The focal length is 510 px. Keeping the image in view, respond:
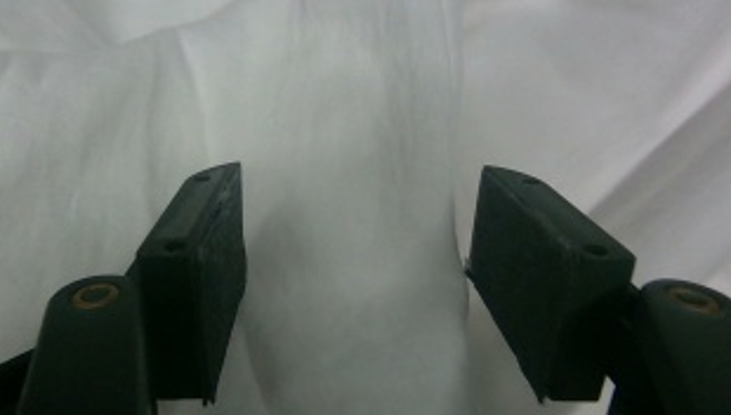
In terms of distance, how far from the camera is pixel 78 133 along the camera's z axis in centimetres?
15.6

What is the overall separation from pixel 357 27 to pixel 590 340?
0.13m

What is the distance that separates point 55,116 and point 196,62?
5.0cm

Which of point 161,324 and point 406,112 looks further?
point 406,112

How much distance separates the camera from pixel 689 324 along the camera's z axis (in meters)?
0.07

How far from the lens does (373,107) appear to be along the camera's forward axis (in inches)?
6.53

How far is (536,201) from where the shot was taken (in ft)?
0.30

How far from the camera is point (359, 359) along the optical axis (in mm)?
124

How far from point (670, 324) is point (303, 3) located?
6.06 inches

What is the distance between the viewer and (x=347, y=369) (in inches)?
4.82

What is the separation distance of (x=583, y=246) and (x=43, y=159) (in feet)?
0.51

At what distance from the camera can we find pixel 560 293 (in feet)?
0.26

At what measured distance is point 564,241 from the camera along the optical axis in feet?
0.26

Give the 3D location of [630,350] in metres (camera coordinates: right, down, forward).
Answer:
(0.036, 0.020, 0.075)

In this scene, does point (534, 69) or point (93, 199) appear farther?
point (534, 69)

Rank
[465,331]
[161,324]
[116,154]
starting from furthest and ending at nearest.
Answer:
[116,154] → [465,331] → [161,324]

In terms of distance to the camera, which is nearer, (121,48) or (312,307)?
(312,307)

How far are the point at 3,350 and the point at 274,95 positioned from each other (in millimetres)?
106

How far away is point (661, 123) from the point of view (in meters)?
0.17

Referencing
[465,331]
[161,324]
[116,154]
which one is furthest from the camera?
[116,154]

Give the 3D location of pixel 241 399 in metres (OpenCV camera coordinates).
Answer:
(-0.030, 0.046, 0.122)

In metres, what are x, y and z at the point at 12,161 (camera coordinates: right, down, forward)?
(-0.111, -0.014, 0.150)

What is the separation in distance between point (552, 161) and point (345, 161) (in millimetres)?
63
